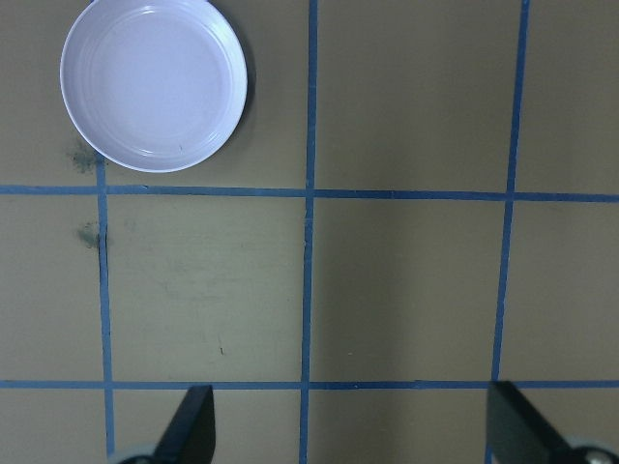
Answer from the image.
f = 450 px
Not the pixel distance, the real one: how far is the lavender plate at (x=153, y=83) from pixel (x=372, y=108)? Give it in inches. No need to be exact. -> distance from the lavender plate at (x=153, y=83) to pixel (x=372, y=108) is roughly 10 in
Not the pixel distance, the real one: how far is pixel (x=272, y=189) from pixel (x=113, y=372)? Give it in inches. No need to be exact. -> distance from pixel (x=272, y=189) to pixel (x=113, y=372) is roughly 12 in
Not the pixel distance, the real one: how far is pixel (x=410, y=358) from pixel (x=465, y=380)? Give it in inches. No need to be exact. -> distance from pixel (x=410, y=358) to pixel (x=465, y=380) is roughly 3 in
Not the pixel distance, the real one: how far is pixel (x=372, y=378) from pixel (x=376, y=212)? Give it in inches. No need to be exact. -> distance from pixel (x=372, y=378) to pixel (x=376, y=212) is roughly 8 in
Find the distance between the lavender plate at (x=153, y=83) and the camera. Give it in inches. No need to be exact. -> The lavender plate at (x=153, y=83) appears at a camera distance of 20 in.
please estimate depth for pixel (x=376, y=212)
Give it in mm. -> Measured from the camera, pixel (x=376, y=212) is 532 mm away.
